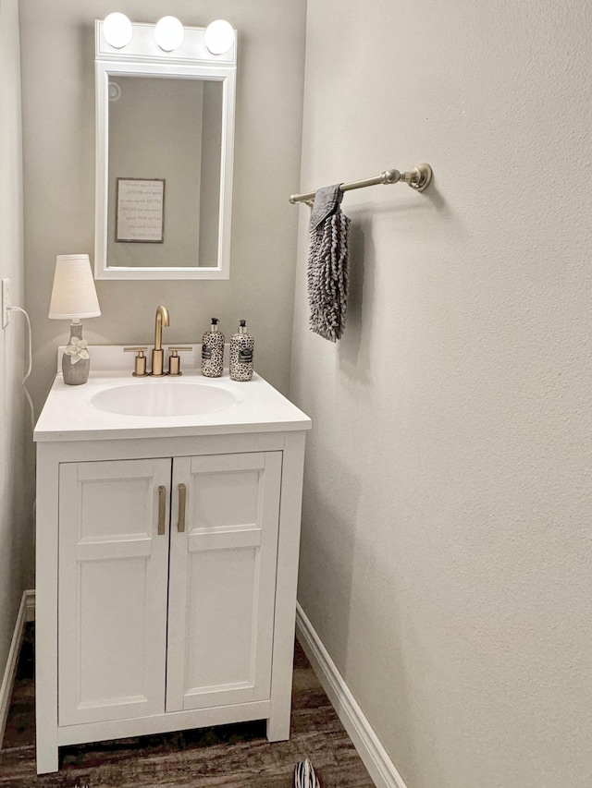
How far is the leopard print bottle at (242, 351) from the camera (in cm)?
229.9
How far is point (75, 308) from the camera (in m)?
2.125
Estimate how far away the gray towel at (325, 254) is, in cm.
185.4
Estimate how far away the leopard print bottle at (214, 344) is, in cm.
233.2
